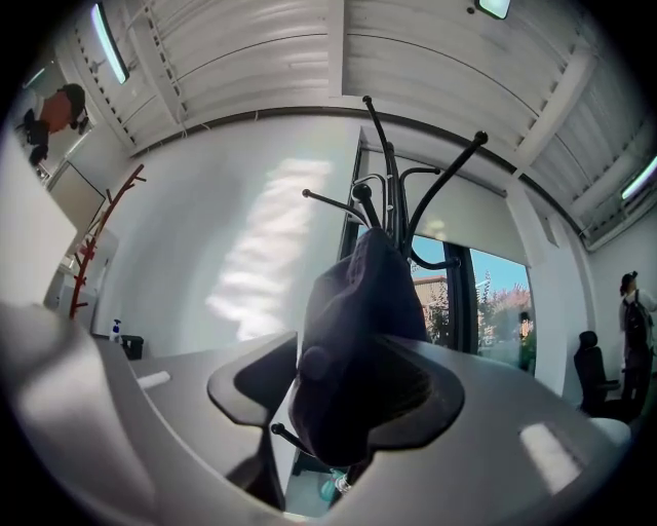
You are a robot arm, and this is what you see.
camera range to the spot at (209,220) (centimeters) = 58
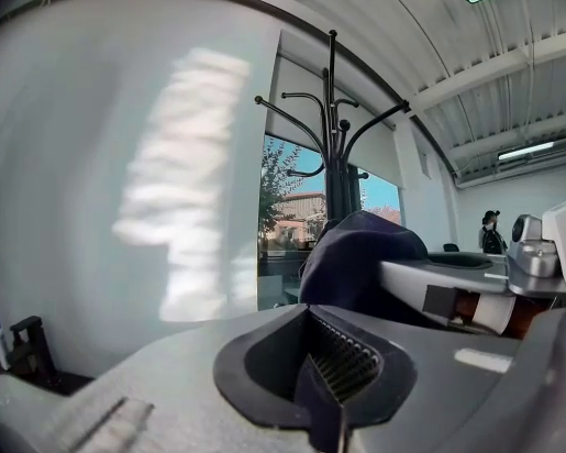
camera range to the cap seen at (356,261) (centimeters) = 12
